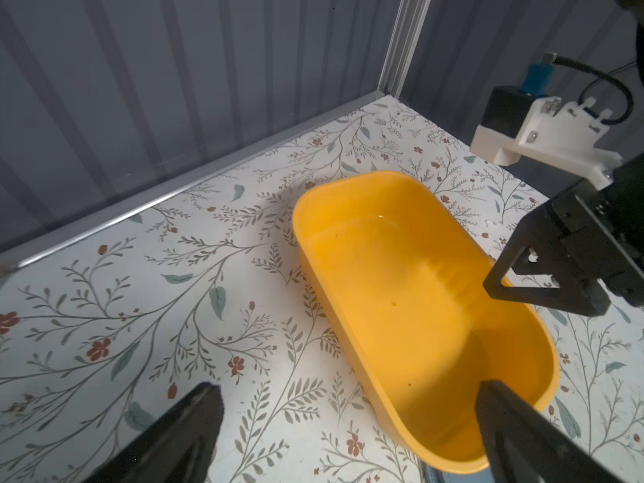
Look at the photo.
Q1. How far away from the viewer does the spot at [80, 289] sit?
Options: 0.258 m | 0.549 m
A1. 0.258 m

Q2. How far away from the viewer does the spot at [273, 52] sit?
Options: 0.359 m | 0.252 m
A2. 0.359 m

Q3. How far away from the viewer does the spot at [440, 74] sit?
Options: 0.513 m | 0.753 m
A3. 0.513 m

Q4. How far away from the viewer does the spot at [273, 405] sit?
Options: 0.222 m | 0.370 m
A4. 0.222 m

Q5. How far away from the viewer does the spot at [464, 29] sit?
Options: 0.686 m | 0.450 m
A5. 0.450 m

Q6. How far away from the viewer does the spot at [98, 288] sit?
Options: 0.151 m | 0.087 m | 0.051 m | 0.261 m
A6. 0.261 m

